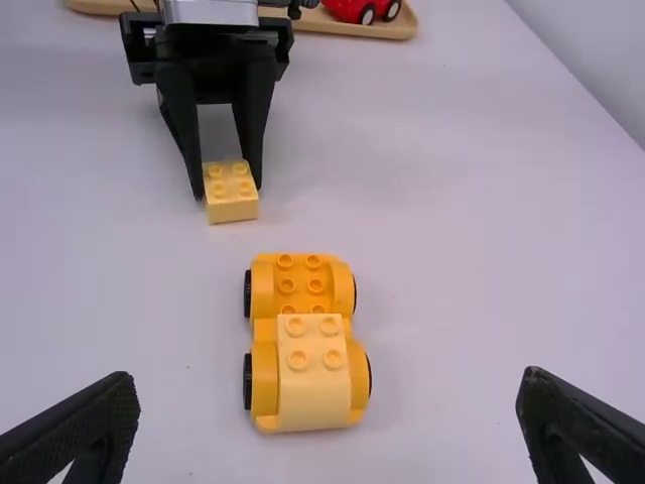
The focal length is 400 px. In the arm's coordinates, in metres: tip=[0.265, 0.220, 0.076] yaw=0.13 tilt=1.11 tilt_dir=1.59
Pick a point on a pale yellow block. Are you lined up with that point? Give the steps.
Pale yellow block: at (314, 378)
Spot straight below the gripper: (277, 466)
Error right in the picture ~ 0.011 m
Error up in the picture ~ 0.029 m
Picture right, in the arm's axes = (cos(yaw), sin(yaw)) = (cos(0.13), sin(0.13)) = (0.992, 0.130)
Picture up, in the arm's axes = (-sin(yaw), cos(yaw)) = (-0.130, 0.992)
Move = error right * picture right + error up * picture up = 0.011 * (0.992, 0.130) + 0.029 * (-0.130, 0.992) = (0.007, 0.030) m
Target = tip + move = (0.265, 0.220) + (0.007, 0.030) = (0.272, 0.250) m
Distance to move = sqrt(0.007**2 + 0.030**2) = 0.031 m
Lined up (within 0.02 m)? 0.031 >= 0.02, so no
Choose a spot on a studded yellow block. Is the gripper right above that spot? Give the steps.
Studded yellow block: at (229, 186)
Spot straight below the gripper: (277, 466)
Error right in the picture ~ -0.044 m
Error up in the picture ~ 0.152 m
Picture right, in the arm's axes = (cos(yaw), sin(yaw)) = (cos(0.13), sin(0.13)) = (0.992, 0.130)
Picture up, in the arm's axes = (-sin(yaw), cos(yaw)) = (-0.130, 0.992)
Move = error right * picture right + error up * picture up = -0.044 * (0.992, 0.130) + 0.152 * (-0.130, 0.992) = (-0.063, 0.145) m
Target = tip + move = (0.265, 0.220) + (-0.063, 0.145) = (0.202, 0.365) m
Distance to move = sqrt((-0.063)**2 + 0.145**2) = 0.158 m
Lined up (within 0.02 m)? 0.158 >= 0.02, so no
